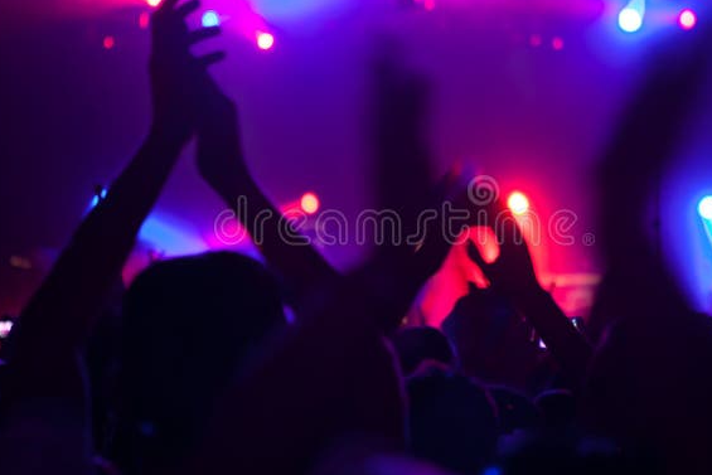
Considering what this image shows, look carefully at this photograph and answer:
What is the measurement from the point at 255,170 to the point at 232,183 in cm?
1160

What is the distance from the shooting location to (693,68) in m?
11.8

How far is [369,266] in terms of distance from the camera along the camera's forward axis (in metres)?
1.12

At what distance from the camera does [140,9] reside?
11.6 m

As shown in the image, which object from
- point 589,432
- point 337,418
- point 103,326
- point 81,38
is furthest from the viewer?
point 81,38

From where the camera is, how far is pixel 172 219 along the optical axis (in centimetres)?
1285

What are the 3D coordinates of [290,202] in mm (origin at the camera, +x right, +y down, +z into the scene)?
(-910, -493, 13150)

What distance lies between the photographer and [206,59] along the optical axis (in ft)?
4.60

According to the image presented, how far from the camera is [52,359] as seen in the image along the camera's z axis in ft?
4.32

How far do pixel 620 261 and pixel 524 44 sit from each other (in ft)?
37.2

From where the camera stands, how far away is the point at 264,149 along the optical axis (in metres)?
13.1

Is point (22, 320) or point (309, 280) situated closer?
point (22, 320)

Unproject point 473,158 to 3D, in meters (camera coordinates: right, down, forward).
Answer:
(1.59, -1.08, 12.64)

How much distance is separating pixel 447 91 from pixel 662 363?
1174 cm

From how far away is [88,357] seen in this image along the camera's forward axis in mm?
2405

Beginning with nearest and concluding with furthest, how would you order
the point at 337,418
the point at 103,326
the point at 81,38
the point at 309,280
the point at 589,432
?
the point at 337,418, the point at 589,432, the point at 309,280, the point at 103,326, the point at 81,38

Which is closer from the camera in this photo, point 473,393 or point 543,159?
point 473,393

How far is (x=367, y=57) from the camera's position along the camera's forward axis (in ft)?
41.1

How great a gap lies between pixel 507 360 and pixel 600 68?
10.1m

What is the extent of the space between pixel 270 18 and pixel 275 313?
36.5 ft

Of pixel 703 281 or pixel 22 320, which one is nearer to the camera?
pixel 22 320

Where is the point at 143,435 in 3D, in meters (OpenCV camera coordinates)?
(-0.30, 0.28, 1.37)

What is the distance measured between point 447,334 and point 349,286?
274 centimetres
